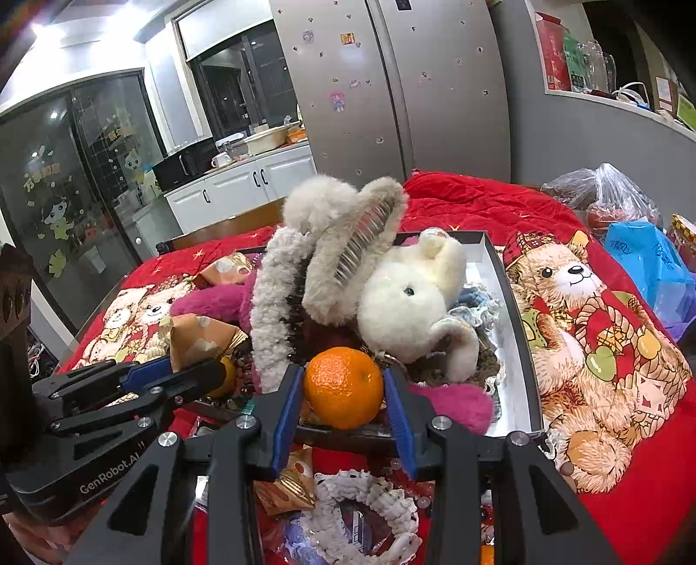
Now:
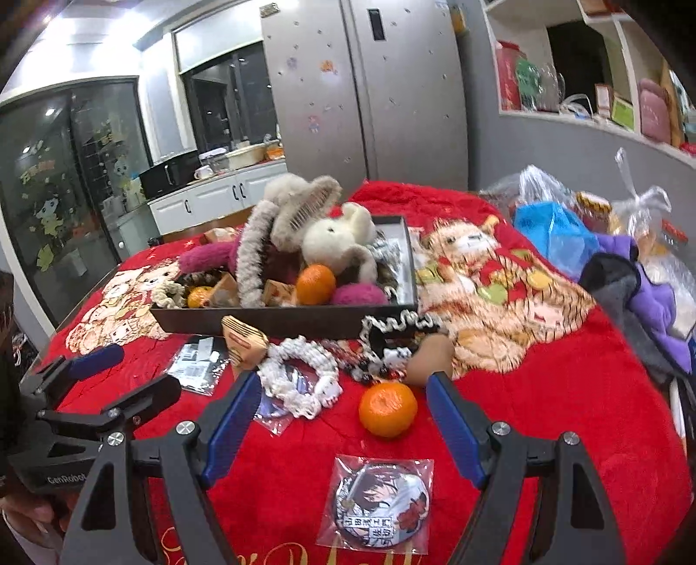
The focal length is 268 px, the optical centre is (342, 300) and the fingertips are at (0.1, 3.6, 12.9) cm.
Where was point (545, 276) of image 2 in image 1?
[653, 337]
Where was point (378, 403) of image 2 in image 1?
out of view
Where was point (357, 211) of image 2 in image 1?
[446, 247]
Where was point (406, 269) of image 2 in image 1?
[506, 337]
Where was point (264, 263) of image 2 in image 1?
[295, 335]
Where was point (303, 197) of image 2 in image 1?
[352, 219]
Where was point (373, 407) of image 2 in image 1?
out of view
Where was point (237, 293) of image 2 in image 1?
[259, 389]
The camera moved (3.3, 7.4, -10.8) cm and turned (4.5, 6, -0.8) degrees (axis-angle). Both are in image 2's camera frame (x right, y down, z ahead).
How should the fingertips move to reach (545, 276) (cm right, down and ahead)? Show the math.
Match in image 1: (653, 337)
Lens distortion: too large to triangulate
Estimated depth ≈ 23.8 cm
Right of the camera ≈ 22.9 cm
Down from the camera ≈ -2.7 cm
Offset = (right, down, depth) - fingertips = (22.9, -2.7, 23.8) - (0.1, 3.6, 12.9) = (22.8, -6.3, 10.9) cm
If I closed now, would that point be between the fingertips? no
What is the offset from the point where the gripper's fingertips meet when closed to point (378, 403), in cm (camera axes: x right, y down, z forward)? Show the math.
Match in image 1: out of view, so can't triangulate
Estimated depth ≈ 15.7 cm
Right of the camera ≈ 2.2 cm
Down from the camera ≈ 6.4 cm
Offset = (right, down, depth) - fingertips = (2.2, 6.4, 15.7) - (0.1, 3.6, 12.9) = (2.1, 2.8, 2.8) cm
If I closed now, would that point be between the fingertips? no
